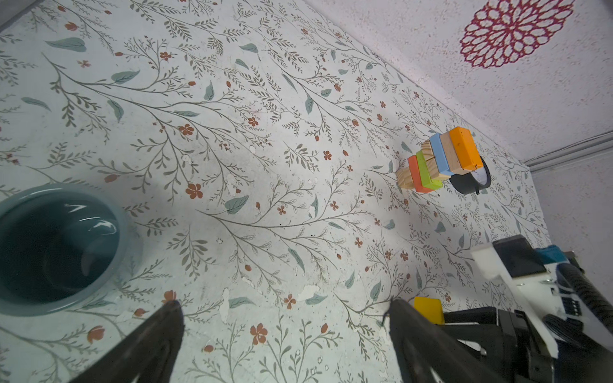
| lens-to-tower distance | 0.34 meters |
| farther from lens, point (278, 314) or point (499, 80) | Point (499, 80) |
